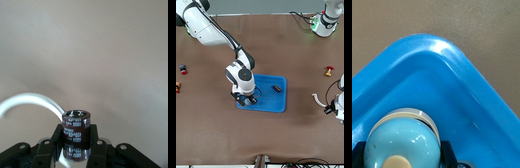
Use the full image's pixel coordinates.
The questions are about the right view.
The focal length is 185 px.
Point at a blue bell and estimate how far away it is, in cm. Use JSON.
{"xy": [402, 152], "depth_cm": 12.2}
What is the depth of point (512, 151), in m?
0.139
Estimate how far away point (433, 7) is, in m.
0.162
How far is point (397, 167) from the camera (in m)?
0.119
